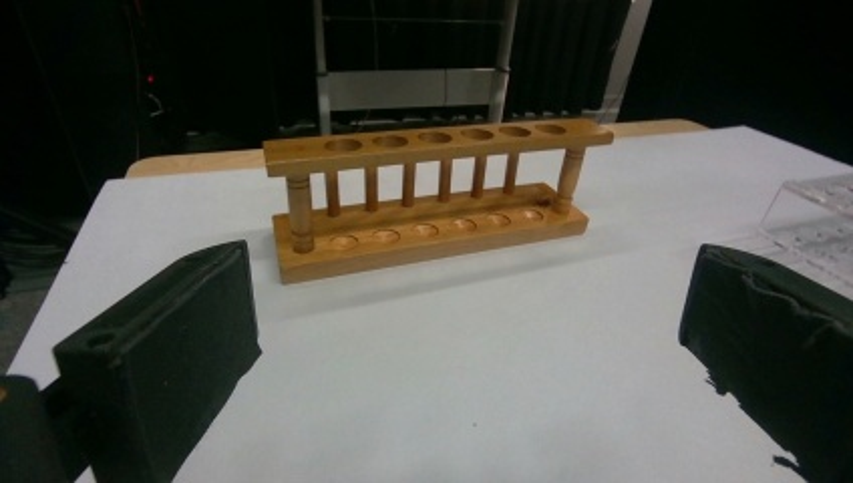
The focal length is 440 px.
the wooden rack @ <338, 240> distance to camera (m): 0.303
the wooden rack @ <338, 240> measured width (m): 0.088
